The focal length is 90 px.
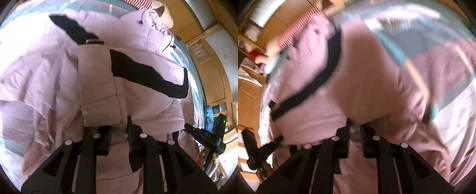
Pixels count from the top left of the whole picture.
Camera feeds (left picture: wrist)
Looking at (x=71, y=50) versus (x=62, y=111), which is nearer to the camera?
(x=62, y=111)

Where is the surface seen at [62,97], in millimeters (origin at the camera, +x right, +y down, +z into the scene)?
(-72, 3, 100)

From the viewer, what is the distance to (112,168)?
0.346 feet

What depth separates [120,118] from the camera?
0.344 feet

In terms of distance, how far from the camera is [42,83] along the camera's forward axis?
0.09m

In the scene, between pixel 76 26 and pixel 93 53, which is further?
pixel 76 26

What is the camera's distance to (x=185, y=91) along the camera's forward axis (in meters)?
0.29

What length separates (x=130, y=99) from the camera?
0.16 metres

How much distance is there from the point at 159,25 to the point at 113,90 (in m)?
0.53

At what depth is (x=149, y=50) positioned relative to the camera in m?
0.26

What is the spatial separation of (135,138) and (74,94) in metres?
0.09

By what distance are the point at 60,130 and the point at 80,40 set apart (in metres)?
0.15

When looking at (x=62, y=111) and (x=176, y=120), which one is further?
(x=176, y=120)

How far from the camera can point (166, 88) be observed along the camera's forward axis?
230 millimetres

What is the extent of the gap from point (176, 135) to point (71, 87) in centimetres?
28.3

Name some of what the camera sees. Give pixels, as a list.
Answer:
- bed (14, 147)

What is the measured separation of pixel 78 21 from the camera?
137 mm

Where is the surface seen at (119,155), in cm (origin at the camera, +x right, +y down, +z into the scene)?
(0.1, 9.5, 12.0)
